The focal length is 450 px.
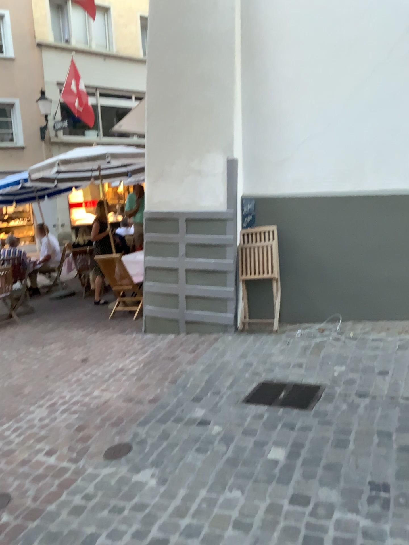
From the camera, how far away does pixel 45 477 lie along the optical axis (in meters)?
2.65

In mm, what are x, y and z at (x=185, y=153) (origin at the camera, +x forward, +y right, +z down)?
(4680, -188, -1166)

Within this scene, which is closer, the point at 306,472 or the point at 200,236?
the point at 306,472

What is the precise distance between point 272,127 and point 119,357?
2725 millimetres

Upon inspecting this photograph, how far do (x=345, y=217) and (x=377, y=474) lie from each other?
8.27ft

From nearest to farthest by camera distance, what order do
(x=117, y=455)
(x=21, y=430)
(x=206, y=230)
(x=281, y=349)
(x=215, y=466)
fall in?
(x=215, y=466), (x=117, y=455), (x=21, y=430), (x=281, y=349), (x=206, y=230)

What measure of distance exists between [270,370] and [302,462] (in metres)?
1.31

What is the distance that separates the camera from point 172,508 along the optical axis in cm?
218

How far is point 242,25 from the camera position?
4336 mm

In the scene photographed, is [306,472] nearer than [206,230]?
Yes

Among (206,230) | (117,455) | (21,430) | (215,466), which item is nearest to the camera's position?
(215,466)

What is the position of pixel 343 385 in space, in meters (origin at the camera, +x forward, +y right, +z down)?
(3.21, 0.98, 0.84)

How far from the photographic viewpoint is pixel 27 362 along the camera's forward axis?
4.91 m

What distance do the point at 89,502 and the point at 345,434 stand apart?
1433 millimetres

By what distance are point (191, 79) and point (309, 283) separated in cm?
235

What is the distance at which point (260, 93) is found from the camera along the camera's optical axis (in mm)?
4375

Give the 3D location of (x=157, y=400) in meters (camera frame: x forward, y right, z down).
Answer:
(3.44, -0.35, 1.01)

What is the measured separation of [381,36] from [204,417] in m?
3.38

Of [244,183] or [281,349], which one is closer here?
[281,349]

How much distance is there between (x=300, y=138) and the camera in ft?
14.0

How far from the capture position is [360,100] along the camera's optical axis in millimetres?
3971

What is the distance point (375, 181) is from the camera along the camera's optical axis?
4047 millimetres

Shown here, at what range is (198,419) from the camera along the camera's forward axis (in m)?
3.04
